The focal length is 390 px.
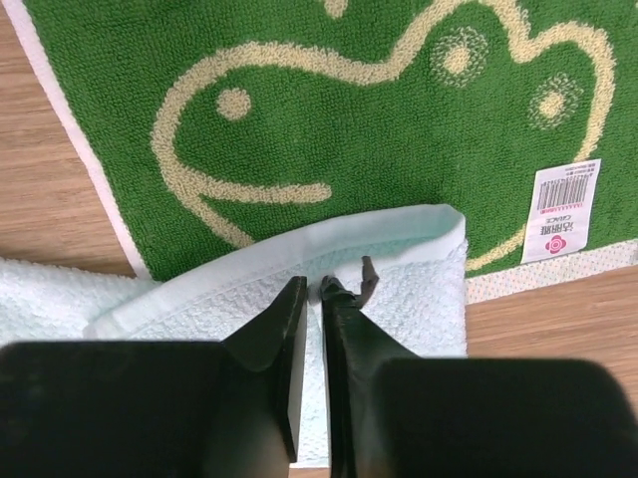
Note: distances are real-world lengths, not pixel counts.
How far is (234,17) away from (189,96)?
1.14 inches

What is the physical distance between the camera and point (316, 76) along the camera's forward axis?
13.4 cm

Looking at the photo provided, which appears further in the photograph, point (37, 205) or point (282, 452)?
point (37, 205)

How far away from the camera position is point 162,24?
0.120m

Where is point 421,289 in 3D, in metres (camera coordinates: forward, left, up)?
(0.161, -0.041, -0.021)

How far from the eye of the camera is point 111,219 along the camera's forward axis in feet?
0.490

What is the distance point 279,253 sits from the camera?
0.154 meters

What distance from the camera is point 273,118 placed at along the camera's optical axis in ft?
0.454

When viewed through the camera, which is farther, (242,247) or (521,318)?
(521,318)

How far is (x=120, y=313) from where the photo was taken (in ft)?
0.504

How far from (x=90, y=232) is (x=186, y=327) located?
0.053 m

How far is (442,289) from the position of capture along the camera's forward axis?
16.2 cm

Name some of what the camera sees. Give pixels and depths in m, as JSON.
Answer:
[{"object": "green towel", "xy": [379, 119], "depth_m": 0.143}]

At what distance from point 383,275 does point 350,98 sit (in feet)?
0.225

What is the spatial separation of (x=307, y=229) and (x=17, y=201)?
0.354 ft

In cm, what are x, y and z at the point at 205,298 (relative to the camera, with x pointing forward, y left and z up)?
(15.4, 4.5, -2.4)

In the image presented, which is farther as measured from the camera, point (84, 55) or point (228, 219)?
point (228, 219)

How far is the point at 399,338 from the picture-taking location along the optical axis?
0.170 meters
